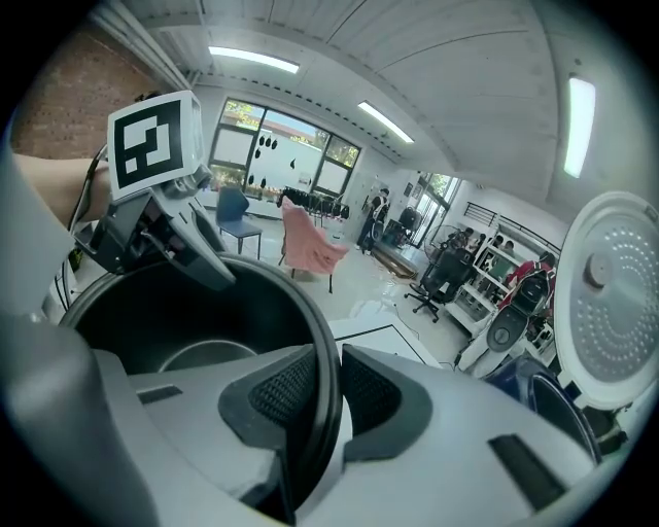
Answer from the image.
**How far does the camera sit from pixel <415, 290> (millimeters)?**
approximately 2818 mm

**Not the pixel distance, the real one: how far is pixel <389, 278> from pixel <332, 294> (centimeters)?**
approximately 160.1 cm

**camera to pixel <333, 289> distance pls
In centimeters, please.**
approximately 199.6 cm

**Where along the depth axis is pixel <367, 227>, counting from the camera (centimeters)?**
approximately 402.1 cm

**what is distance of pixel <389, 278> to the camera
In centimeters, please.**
approximately 298.2 cm

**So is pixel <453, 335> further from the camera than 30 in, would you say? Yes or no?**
yes

